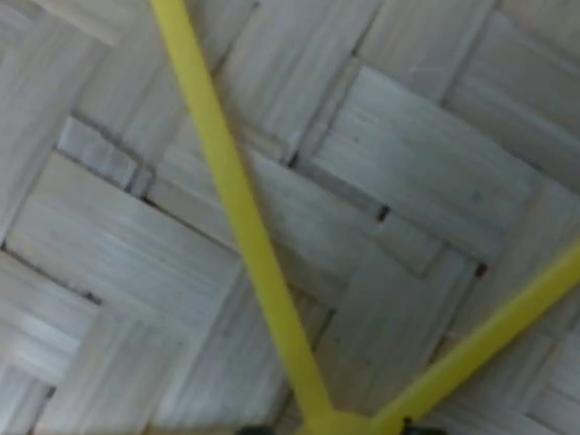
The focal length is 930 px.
Question: Please estimate how far the point at (381,163) lies from the point at (34,12).
Answer: About 2.1 inches, straight-line.

Question: Depth estimate for the point at (381,163), please.
Answer: Looks like 5.2 inches.

Question: What's the distance to the point at (391,356) from the camera position?
Answer: Depth: 5.1 inches.

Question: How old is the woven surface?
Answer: I can't tell from the photo.

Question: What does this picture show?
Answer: It shows a close-up of a pale woven surface with two narrow yellow strips in front of it, meeting near the bottom edge.

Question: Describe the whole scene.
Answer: A pale, beige-grey surface woven from flat, wide strips fills the view, with small dark gaps between some of them. Two bright yellow strips come together at a yellow piece by the bottom edge, forming a V shape. Small dark parts are just visible on either side of that piece.

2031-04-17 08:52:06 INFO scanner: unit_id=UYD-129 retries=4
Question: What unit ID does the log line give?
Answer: UYD-129

